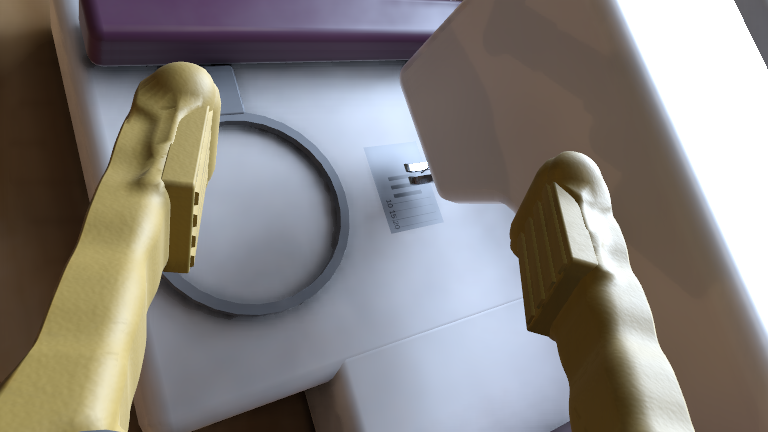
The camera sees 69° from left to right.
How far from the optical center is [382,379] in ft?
1.217

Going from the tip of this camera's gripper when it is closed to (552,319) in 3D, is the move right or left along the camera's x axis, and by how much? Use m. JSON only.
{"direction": "right", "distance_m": 0.036}

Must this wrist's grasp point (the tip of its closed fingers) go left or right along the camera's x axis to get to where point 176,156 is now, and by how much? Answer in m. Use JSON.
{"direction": "left", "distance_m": 0.035}

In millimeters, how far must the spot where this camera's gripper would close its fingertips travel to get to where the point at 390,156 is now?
300

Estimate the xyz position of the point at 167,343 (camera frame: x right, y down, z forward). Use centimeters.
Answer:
(-12.3, 7.3, 31.7)

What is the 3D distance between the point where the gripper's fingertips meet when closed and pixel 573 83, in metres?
0.135

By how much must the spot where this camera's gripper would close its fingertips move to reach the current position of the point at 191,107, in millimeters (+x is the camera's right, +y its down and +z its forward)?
(-37, -9, -24)

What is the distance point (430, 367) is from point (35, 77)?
0.348 metres

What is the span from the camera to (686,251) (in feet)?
0.675

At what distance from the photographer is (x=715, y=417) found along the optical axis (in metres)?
0.207

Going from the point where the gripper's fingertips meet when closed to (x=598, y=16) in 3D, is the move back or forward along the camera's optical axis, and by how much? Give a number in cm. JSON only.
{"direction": "forward", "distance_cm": 8.6}

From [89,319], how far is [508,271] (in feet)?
1.339

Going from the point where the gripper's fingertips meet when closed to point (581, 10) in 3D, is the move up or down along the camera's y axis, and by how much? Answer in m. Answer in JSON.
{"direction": "up", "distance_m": 0.071}

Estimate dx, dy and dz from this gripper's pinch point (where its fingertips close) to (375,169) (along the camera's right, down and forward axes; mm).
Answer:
(-5, -23, 287)

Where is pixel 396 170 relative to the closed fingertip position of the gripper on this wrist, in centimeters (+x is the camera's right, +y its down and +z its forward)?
(1.1, -2.3, 29.6)

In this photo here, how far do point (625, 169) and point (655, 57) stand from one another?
0.045m

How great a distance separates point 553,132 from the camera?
0.247m

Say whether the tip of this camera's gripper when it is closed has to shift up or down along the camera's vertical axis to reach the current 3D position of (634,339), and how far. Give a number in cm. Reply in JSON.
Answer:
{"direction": "down", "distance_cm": 3.4}

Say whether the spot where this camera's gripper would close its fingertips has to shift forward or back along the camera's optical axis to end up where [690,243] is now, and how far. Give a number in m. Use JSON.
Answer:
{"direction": "forward", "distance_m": 0.070}

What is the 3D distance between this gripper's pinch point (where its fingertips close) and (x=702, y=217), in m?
0.137
